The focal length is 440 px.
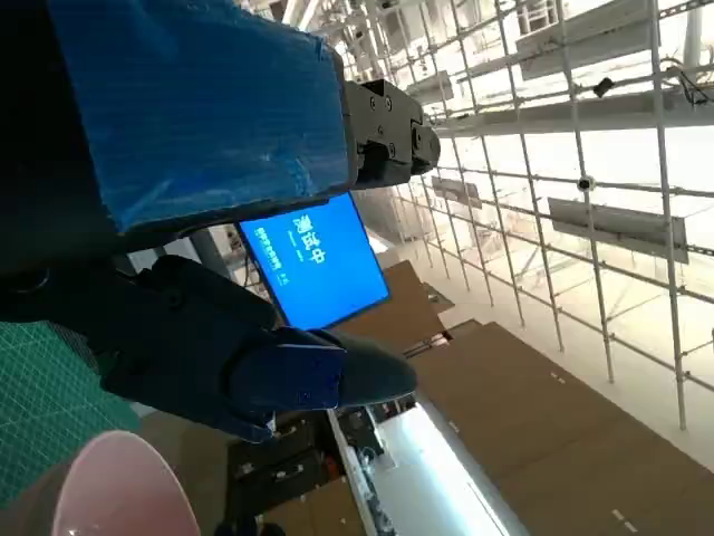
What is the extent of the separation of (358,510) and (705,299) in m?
2.406

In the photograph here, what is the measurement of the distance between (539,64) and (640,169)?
0.994 metres

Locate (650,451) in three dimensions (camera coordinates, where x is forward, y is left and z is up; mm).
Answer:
(2254, -1538, -941)

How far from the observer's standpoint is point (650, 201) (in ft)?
8.794

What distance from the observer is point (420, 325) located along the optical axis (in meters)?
4.070

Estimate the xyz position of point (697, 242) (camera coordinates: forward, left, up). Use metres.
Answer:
(2.503, -1.978, 0.162)

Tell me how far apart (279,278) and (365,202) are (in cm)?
482.9

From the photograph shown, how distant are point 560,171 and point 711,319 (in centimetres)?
140.5

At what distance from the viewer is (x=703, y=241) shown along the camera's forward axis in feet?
8.088

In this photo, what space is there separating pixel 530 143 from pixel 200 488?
3.457 m

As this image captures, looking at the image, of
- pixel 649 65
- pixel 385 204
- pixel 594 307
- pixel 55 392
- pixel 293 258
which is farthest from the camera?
pixel 385 204

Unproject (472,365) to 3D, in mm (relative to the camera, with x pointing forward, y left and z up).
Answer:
(3340, -893, -724)

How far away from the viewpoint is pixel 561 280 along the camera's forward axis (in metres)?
3.840

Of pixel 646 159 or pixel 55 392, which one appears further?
pixel 646 159

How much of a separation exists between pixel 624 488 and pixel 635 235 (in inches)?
62.15

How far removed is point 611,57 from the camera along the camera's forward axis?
95.97 inches

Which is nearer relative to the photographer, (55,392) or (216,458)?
(55,392)

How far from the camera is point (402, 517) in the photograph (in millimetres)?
2626

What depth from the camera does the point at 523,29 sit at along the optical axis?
10.246ft

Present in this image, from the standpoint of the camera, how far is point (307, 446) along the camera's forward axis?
308.5 cm

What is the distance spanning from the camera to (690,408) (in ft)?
8.742

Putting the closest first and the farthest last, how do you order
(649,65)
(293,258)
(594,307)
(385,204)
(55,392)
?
(55,392)
(293,258)
(649,65)
(594,307)
(385,204)
